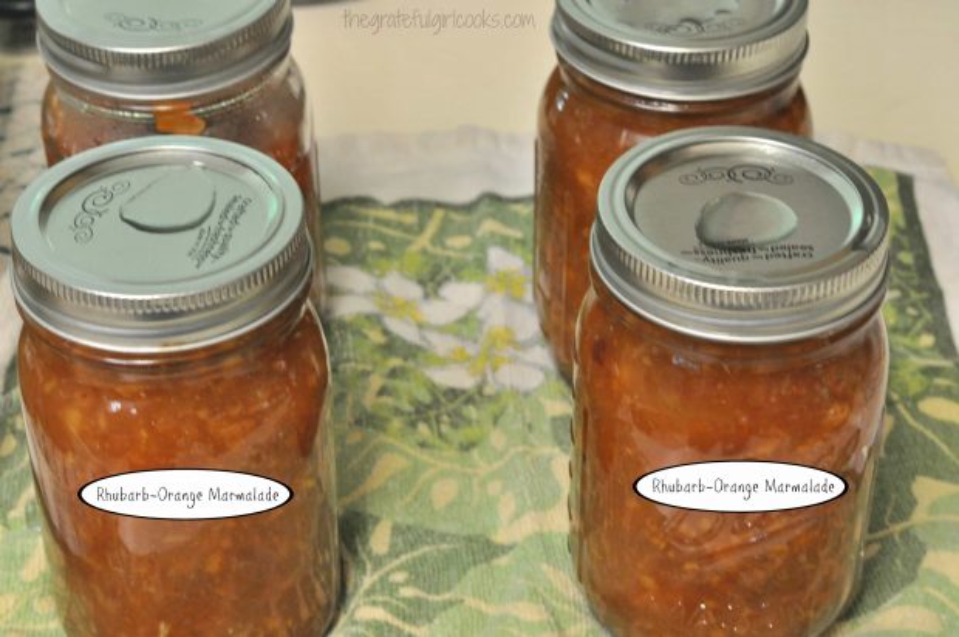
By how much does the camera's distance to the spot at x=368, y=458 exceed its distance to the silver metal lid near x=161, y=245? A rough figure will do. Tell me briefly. Roughly 10 cm farther from the camera.
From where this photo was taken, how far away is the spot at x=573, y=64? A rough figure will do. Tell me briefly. Roughly 68 cm.
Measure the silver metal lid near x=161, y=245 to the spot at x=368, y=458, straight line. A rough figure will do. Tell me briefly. 12 cm or so.
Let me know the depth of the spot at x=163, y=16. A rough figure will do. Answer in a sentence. The spot at x=163, y=16 sits about 69 cm away.
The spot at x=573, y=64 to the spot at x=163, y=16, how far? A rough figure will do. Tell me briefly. Roughly 12 cm.
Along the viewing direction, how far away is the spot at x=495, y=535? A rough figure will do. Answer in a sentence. It's about 67 cm away.
